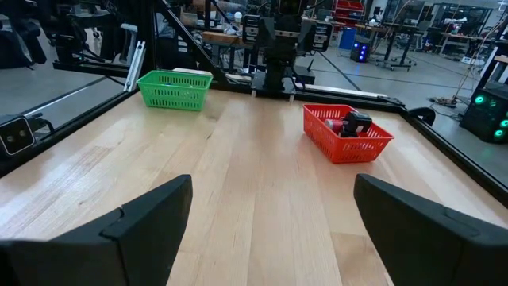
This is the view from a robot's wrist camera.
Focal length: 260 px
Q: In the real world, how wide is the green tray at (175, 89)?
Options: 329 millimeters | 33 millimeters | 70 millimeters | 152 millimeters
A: 152 millimeters
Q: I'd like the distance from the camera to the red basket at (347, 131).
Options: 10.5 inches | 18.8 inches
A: 18.8 inches
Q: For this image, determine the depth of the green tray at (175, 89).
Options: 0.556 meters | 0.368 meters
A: 0.556 meters
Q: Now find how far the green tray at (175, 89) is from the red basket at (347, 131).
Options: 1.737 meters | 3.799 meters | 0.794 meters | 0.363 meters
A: 0.363 meters
